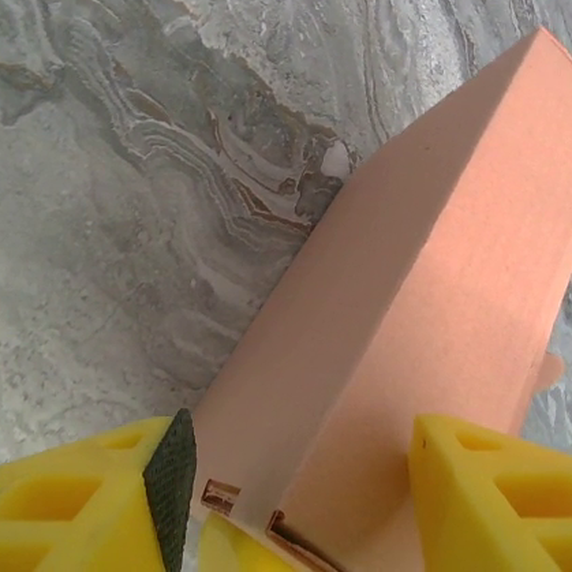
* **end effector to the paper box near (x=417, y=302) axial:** 0.023 m.
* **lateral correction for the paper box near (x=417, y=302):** Right.
